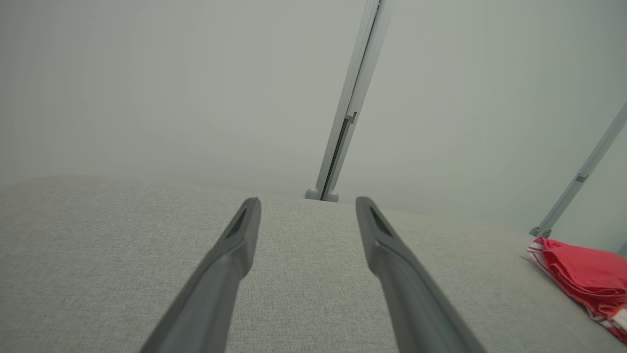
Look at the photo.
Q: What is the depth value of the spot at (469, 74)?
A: Estimated at 700 mm.
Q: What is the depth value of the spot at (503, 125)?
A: Estimated at 794 mm.
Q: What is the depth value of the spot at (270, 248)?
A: Estimated at 291 mm.
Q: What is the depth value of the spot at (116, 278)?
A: Estimated at 211 mm.
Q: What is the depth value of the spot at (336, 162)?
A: Estimated at 763 mm.
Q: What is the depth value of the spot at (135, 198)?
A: Estimated at 331 mm.
